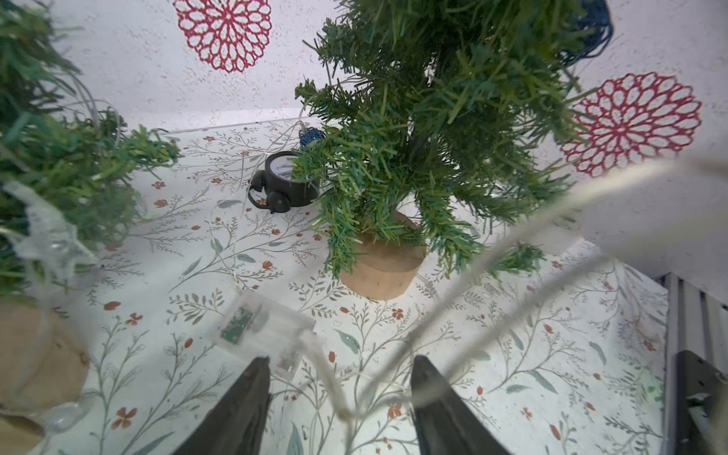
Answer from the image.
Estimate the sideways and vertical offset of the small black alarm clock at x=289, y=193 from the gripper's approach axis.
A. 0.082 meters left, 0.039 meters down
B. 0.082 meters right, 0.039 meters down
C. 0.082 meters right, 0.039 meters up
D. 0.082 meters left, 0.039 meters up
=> A.
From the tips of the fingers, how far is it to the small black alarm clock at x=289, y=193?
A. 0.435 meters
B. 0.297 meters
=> B.
